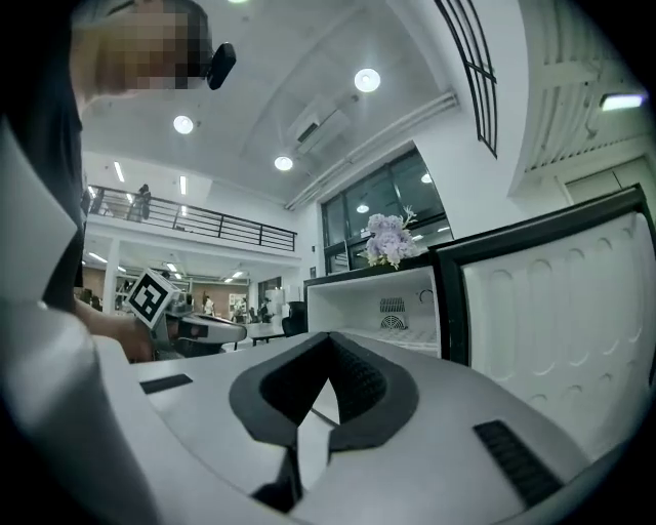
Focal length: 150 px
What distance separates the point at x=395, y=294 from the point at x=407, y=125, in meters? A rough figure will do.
about 4.40 meters
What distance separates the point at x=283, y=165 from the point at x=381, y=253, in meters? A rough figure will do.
about 4.89 meters
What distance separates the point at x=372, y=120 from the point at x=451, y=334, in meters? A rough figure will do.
about 4.70 meters
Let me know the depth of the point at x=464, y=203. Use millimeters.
about 2153 millimeters
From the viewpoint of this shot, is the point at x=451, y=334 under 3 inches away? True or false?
false
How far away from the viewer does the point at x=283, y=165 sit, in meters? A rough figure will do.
about 4.07 meters
